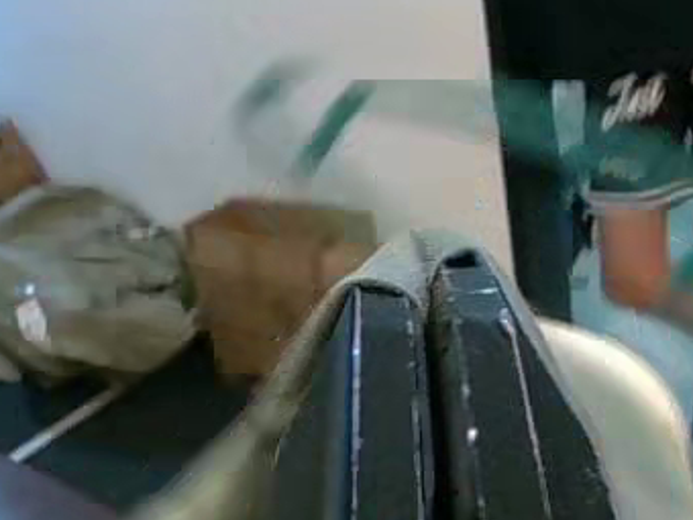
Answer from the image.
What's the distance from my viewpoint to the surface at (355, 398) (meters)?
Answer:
0.074 m
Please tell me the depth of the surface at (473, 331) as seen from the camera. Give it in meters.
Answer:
0.083 m
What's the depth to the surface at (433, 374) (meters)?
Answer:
0.079 m
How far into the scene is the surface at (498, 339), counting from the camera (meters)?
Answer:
0.083 m
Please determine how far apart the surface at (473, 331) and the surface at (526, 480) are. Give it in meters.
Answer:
0.017 m
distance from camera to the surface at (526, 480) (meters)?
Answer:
0.071 m
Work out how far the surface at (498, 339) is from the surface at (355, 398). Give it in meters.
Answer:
0.017 m
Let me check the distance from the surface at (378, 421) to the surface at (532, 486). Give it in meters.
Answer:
0.014 m
